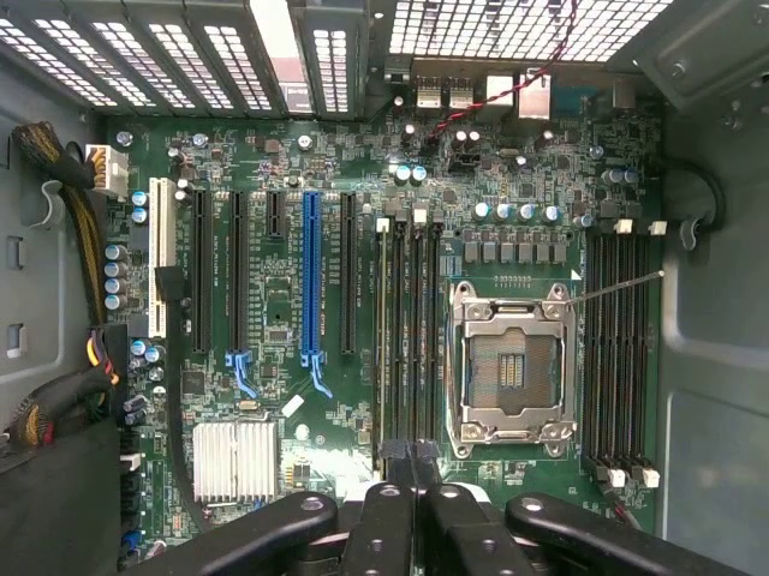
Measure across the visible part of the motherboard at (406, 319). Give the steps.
Real size ~ 30.6 cm
Edges: (130, 333), (658, 307)
Size in pixels = sqrt((658 - 130)**2 + (333 - 307)**2) = 529 px
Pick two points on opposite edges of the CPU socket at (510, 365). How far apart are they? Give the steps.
Real size ~ 8.3 cm
Edges: (509, 442), (511, 298)
Size in pixels = sqrt((511 - 509)**2 + (442 - 298)**2) = 144 px
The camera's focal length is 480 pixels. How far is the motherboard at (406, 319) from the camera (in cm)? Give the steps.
Depth = focal length * real size / size in pixels = 480 * 30.6 / 529 = 27.8 cm
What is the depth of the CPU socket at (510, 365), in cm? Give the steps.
Depth = focal length * real size / size in pixels = 480 * 8.3 / 144 = 27.7 cm
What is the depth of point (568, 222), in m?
0.28
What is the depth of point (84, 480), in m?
0.21
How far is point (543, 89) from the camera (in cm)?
24.7
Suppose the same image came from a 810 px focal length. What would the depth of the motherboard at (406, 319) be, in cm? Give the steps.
Depth = focal length * real size / size in pixels = 810 * 30.6 / 529 = 46.9 cm
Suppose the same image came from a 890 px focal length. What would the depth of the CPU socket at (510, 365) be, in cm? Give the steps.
Depth = focal length * real size / size in pixels = 890 * 8.3 / 144 = 51.3 cm
